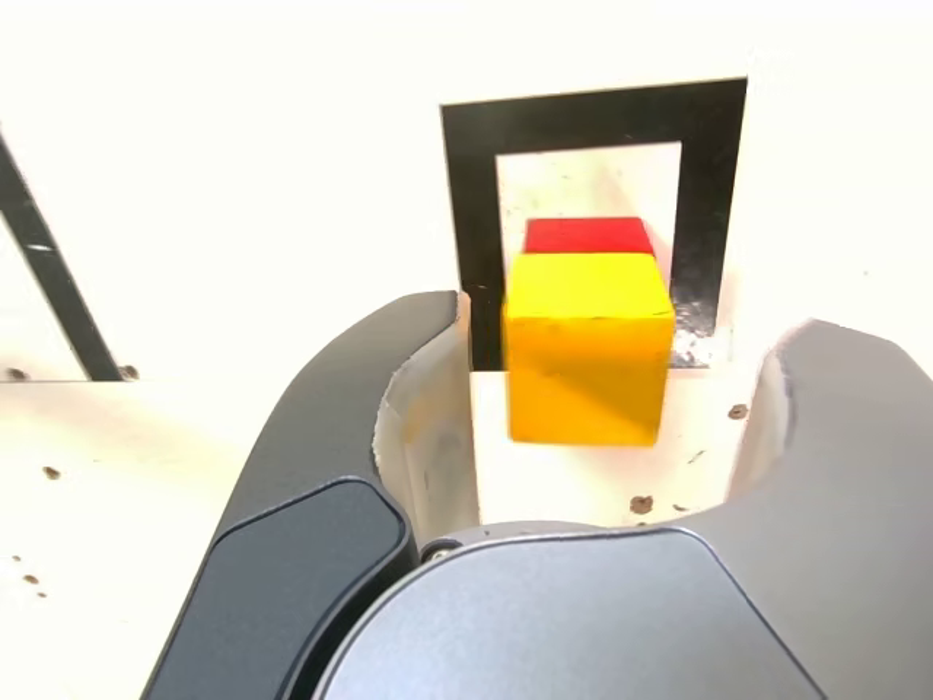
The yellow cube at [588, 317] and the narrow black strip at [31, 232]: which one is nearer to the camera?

the yellow cube

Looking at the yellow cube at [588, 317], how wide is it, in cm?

3.9 centimeters

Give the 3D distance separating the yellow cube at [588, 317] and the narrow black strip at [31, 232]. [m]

0.239 meters

